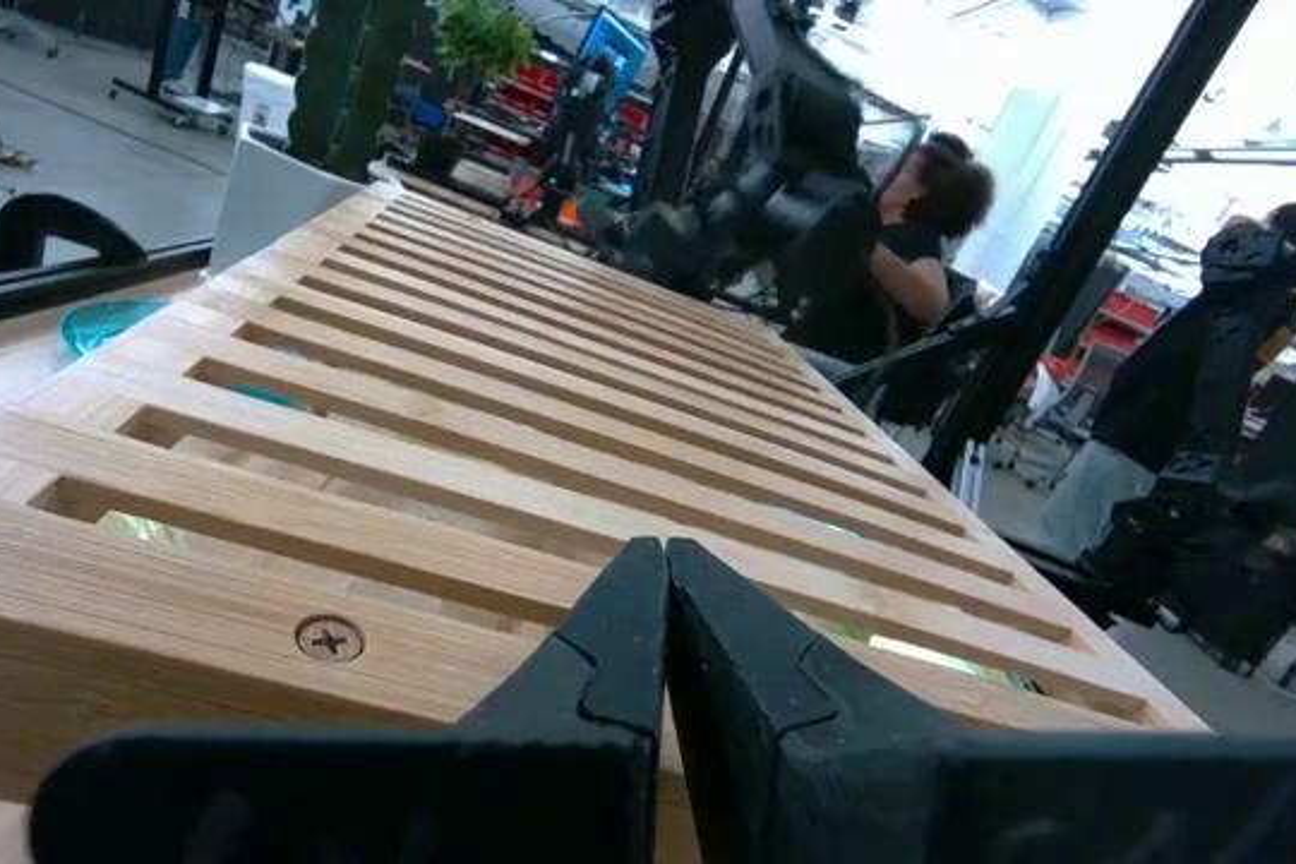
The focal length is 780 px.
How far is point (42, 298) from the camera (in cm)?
51.7
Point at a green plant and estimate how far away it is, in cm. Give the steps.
Location: (486, 39)
Edges: (438, 43), (534, 43)
Apparent size = 534 - 438 = 96 px
Physical size ~ 22.6 cm
Depth = focal length * physical size / apparent size = 780 * 22.6 / 96 = 183.6 cm
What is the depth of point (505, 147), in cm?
221.3
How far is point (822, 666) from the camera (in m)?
0.068
